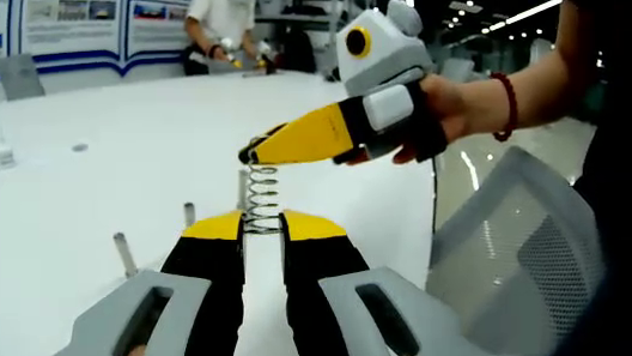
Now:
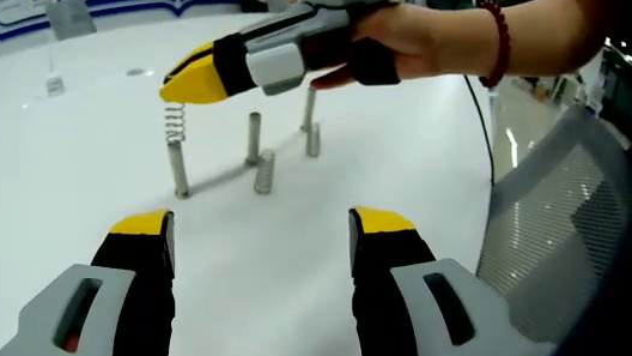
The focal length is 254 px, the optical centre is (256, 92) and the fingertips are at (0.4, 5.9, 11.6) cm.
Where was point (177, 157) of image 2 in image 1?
[124, 247]
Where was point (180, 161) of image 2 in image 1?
[126, 250]
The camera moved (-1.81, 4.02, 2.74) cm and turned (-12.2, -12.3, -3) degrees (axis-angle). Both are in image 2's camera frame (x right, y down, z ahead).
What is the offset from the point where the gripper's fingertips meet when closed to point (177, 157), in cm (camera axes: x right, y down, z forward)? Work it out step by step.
In image 1: (124, 247)
Lens distortion: too large to triangulate
Depth by eye ≈ 19.0 cm
Right of the camera ≈ -6.2 cm
Down from the camera ≈ 5.2 cm
From the fingertips = (right, down, depth) − fingertips = (-6.2, 5.2, 19.0) − (0.4, 5.9, 11.6) = (-6.6, -0.7, 7.4) cm
Between the fingers? no
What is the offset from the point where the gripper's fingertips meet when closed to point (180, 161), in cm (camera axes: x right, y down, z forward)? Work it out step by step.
In image 1: (126, 250)
Lens distortion: too large to triangulate
Depth by eye ≈ 19.3 cm
Right of the camera ≈ -6.1 cm
Down from the camera ≈ 5.5 cm
From the fingertips = (right, down, depth) − fingertips = (-6.1, 5.5, 19.3) − (0.4, 5.9, 11.6) = (-6.5, -0.4, 7.7) cm
Between the fingers? no
